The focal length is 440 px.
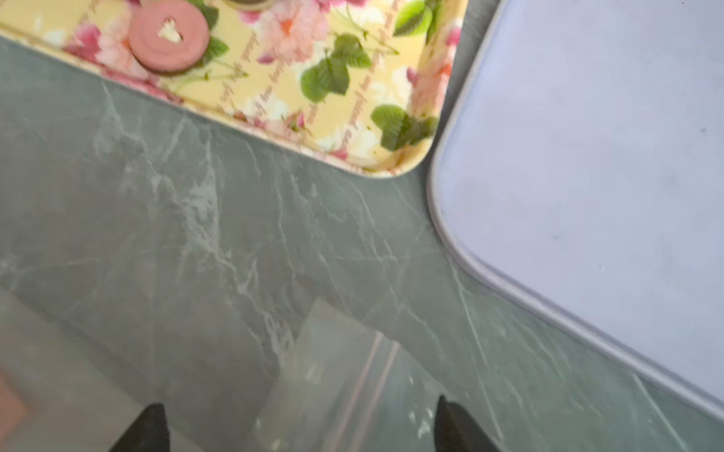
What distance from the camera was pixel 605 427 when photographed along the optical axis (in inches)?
6.77

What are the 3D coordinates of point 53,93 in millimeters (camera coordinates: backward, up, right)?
(-155, 48, -121)

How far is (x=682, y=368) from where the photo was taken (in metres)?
0.182

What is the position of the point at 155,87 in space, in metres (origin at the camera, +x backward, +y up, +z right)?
(-0.157, 0.050, -0.080)

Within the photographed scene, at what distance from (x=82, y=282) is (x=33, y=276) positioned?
0.053 feet

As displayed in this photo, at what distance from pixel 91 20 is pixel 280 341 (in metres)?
0.142

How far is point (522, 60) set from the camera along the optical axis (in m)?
0.207

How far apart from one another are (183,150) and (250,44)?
52 mm

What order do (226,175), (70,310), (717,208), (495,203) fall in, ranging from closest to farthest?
(70,310) → (226,175) → (495,203) → (717,208)

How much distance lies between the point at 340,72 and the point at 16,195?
131 mm

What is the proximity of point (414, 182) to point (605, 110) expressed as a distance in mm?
97

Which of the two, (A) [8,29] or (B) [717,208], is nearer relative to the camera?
(A) [8,29]

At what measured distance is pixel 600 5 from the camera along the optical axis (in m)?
0.228

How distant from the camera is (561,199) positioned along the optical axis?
0.626 ft

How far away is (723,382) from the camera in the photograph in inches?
7.26

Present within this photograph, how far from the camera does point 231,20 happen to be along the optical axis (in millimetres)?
176

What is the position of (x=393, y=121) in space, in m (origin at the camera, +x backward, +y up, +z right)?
(-0.182, 0.041, 0.012)

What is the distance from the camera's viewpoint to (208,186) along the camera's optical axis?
0.160 m

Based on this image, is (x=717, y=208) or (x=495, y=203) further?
(x=717, y=208)

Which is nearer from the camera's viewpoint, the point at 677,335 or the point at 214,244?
the point at 214,244

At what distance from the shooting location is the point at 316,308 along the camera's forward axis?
6.24 inches

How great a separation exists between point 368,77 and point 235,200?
7.5cm

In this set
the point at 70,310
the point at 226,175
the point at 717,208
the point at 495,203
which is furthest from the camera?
the point at 717,208
